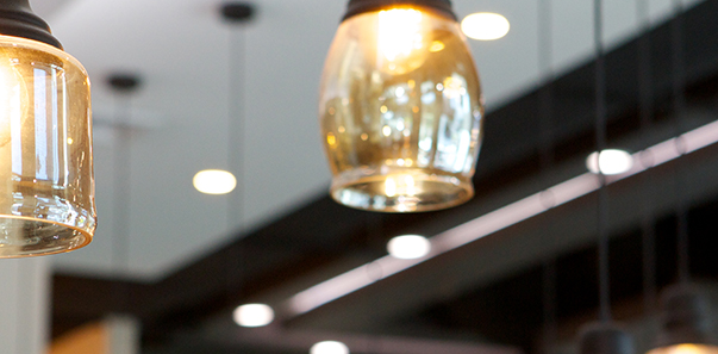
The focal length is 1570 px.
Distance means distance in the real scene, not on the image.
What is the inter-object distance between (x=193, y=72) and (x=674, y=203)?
2264mm

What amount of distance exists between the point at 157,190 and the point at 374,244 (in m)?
1.04

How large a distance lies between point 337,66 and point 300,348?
6525 millimetres

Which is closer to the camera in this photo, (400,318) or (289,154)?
(289,154)

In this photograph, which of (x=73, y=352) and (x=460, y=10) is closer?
(x=460, y=10)

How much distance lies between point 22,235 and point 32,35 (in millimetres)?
144

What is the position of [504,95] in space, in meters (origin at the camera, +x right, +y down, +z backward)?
(0.48, -0.27, -5.12)

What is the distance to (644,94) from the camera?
15.0ft

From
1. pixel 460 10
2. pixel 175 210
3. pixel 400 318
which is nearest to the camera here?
pixel 460 10

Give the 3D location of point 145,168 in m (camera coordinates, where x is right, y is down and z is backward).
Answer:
(-0.79, -0.03, -5.80)

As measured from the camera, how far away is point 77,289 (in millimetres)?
7359

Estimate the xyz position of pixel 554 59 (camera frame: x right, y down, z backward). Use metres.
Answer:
(0.60, -0.36, -4.77)

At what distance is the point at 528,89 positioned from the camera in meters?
5.08

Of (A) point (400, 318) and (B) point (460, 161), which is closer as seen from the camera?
(B) point (460, 161)

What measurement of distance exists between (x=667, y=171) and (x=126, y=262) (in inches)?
99.4

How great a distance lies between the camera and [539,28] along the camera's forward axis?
4.51 m

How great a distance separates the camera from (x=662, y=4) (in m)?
4.32

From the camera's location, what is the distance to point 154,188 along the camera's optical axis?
6.05 metres

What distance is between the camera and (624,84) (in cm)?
499

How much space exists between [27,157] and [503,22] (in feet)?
11.7

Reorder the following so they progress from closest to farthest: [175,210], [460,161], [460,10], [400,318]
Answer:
[460,161] < [460,10] < [175,210] < [400,318]

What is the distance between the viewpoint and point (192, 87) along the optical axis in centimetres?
501

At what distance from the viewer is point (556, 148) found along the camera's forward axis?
567cm
